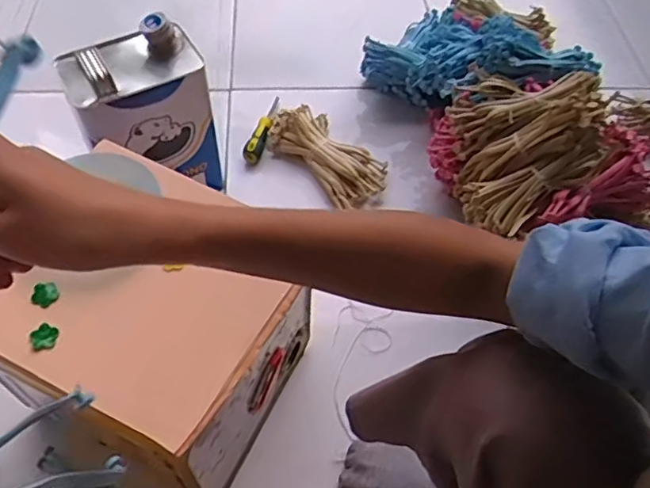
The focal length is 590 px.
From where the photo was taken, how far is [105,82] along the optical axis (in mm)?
686

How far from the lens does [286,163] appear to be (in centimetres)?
91.3

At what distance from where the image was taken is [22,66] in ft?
0.83

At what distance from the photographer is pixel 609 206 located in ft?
2.64

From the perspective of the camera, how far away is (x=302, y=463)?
684 mm

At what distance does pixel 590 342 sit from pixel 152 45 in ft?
2.06

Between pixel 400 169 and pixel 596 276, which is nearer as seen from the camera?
pixel 596 276

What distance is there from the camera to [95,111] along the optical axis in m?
0.69

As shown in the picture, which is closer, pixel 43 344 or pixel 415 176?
pixel 43 344

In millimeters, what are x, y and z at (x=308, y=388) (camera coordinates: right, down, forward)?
(-20, 177, 719)

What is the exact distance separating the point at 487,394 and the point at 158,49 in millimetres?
591

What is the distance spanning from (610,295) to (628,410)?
0.09 meters

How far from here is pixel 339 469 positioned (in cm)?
67.9

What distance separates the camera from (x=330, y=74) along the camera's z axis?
5.118 ft

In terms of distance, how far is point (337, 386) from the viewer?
720mm

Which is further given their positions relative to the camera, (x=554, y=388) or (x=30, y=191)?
(x=554, y=388)

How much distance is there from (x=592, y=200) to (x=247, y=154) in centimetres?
49.8

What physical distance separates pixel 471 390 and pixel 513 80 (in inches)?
23.22

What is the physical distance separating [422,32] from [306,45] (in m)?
0.51

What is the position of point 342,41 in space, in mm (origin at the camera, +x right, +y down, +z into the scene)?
(43, -494, 1431)

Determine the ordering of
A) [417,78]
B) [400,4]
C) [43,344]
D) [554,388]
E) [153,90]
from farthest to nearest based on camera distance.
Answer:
[400,4] > [417,78] > [153,90] > [43,344] > [554,388]

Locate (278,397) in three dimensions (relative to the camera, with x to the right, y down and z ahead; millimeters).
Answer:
(-57, 188, 718)

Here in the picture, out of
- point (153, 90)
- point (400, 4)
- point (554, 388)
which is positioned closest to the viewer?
point (554, 388)
